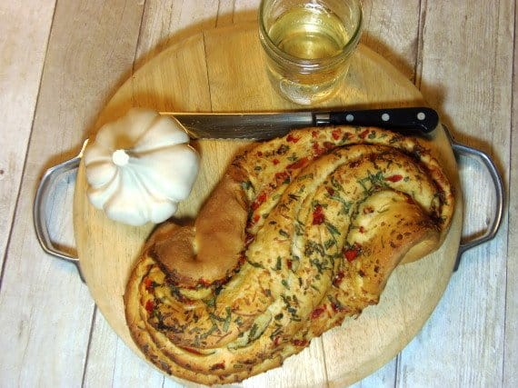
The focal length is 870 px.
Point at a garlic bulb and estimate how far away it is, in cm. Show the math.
Location: (140, 167)
Opposite edges: (106, 214), (174, 119)
Apparent span = √((174 − 106)² + (214 − 119)²) = 117 px
Real span ≈ 10.4 cm
Depth = focal length × real span / apparent span = 870 × 10.4 / 117 = 77.3 cm
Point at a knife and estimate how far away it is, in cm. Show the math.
Location: (303, 120)
Opposite edges: (164, 114), (436, 117)
Apparent span = √((436 − 164)² + (117 − 114)²) = 272 px
Real span ≈ 25.3 cm
Depth = focal length × real span / apparent span = 870 × 25.3 / 272 = 80.9 cm
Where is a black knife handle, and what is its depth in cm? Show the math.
Location: (383, 118)
Opposite edges: (314, 117), (438, 119)
Apparent span = √((438 − 314)² + (119 − 117)²) = 124 px
Real span ≈ 11.3 cm
Depth = focal length × real span / apparent span = 870 × 11.3 / 124 = 79.3 cm
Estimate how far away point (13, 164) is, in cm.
90.1
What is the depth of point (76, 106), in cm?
90.6
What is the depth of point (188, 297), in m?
0.751
